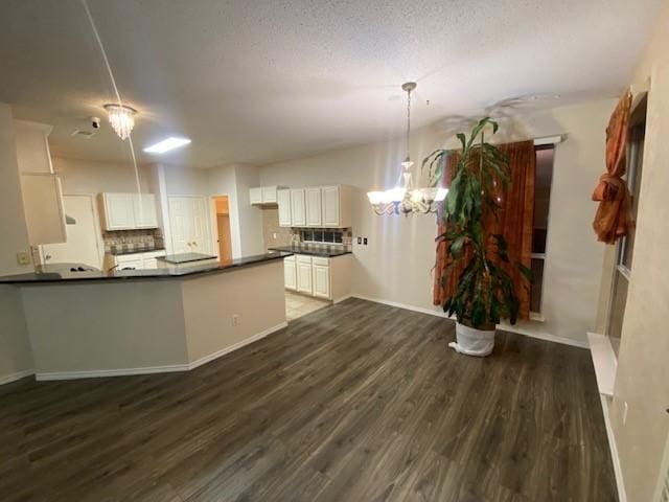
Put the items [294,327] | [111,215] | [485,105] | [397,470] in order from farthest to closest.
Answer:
[111,215]
[294,327]
[485,105]
[397,470]

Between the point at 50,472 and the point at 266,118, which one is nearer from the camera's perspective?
the point at 50,472

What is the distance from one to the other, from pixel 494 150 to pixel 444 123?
1123mm

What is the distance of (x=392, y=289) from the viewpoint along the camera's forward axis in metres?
4.55

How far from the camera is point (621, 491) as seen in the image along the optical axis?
4.90 ft

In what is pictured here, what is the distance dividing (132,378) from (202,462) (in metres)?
1.47

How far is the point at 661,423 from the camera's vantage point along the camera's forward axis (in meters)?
1.11

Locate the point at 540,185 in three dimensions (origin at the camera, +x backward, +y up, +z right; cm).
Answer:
(-332, 78, 247)

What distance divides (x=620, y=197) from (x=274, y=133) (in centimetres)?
365

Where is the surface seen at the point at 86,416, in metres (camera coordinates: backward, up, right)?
(-2.17, -1.30, -1.94)

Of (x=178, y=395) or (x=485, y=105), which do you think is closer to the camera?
(x=178, y=395)

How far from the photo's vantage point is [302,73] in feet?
7.30

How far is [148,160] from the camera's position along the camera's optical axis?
18.1ft

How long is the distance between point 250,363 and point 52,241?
8.45 feet

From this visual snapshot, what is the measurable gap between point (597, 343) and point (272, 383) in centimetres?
305

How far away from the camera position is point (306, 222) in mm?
5129

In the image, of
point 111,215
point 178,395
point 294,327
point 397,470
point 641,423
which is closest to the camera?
point 641,423

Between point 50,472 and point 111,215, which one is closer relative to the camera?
point 50,472

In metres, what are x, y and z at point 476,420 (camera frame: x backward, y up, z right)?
(-2.08, -1.27, 1.06)

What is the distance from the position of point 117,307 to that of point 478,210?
144 inches

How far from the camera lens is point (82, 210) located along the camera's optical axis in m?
5.11

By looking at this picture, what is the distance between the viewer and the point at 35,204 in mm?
2936

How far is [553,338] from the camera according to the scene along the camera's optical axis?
130 inches
